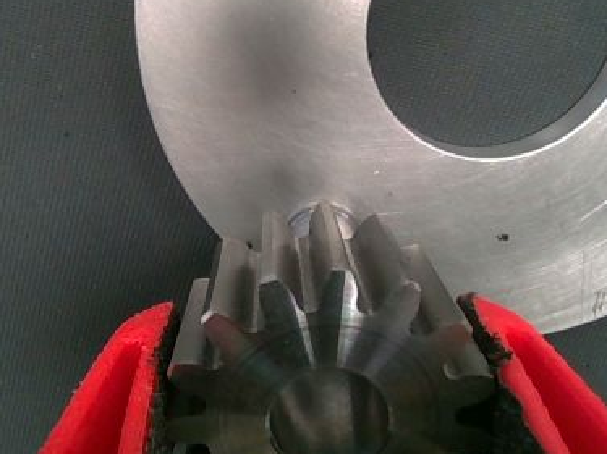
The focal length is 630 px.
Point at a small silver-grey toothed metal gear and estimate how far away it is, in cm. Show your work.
Position in the image: (327, 353)
Opposite edges: (170, 375), (492, 375)
Size in pixels = 492 − 170 = 322 px
True size ≈ 4.0 cm
Depth = focal length × true size / size in pixels = 630 × 4.0 / 322 = 7.8 cm
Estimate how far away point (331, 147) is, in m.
0.12
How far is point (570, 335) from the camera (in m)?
0.14
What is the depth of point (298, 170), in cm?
11.9
